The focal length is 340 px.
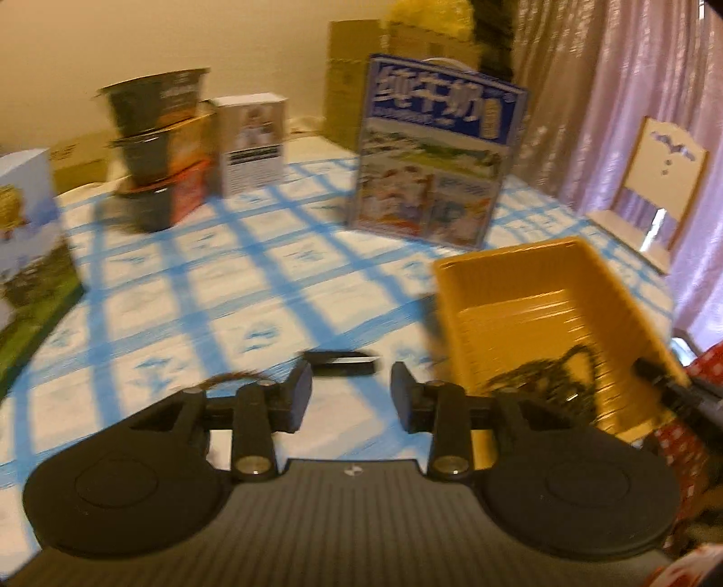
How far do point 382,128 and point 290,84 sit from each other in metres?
0.885

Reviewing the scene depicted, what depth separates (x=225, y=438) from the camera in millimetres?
242

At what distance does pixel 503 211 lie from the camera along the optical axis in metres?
0.698

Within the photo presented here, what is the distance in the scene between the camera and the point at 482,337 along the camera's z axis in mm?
370

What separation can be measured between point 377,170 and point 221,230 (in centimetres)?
25.8

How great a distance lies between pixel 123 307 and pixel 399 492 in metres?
0.405

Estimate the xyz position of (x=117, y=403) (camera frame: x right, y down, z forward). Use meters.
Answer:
(-0.218, 0.109, 0.244)

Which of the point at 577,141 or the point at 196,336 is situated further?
the point at 577,141

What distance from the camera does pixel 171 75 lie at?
14.45 inches

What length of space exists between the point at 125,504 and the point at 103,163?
2.779 feet

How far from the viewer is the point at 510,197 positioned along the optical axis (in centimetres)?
78.9

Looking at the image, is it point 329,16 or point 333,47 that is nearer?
point 333,47

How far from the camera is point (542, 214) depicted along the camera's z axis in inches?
29.14

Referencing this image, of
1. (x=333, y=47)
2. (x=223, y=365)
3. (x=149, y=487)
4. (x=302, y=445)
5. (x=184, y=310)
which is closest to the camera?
(x=149, y=487)

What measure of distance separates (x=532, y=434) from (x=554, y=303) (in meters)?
0.387

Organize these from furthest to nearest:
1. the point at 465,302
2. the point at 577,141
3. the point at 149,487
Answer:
the point at 577,141
the point at 465,302
the point at 149,487

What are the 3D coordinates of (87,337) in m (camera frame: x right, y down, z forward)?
(-0.302, 0.059, 0.294)

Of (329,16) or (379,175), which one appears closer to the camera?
(379,175)

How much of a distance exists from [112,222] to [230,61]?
0.775 m

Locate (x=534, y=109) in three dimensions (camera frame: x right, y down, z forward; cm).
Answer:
(98.8, -95.8, 145.0)

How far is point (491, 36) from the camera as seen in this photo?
1.305 meters

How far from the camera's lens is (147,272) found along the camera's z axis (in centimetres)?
39.5

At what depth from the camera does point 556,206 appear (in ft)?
2.686
